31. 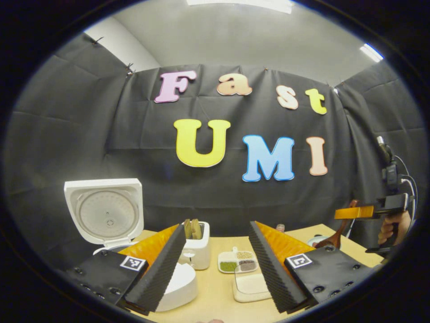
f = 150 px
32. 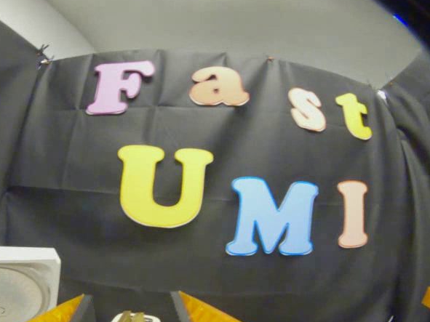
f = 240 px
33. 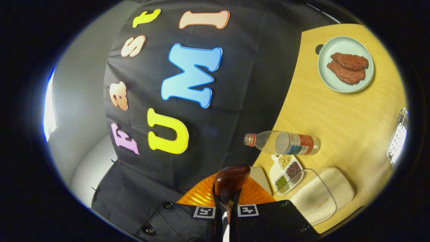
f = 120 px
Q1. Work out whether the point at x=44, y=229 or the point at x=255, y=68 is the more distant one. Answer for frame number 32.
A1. the point at x=255, y=68

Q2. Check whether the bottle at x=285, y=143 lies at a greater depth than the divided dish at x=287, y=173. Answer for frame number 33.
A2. no

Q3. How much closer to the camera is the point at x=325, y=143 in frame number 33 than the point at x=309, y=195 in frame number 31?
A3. 0.616 meters

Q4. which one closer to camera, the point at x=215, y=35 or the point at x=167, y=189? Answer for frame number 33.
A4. the point at x=215, y=35

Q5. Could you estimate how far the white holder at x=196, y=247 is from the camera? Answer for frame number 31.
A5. roughly 0.435 meters

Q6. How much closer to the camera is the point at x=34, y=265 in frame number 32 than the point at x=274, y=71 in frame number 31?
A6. 0.615 meters

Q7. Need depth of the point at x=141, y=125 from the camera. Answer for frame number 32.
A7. roughly 0.922 meters

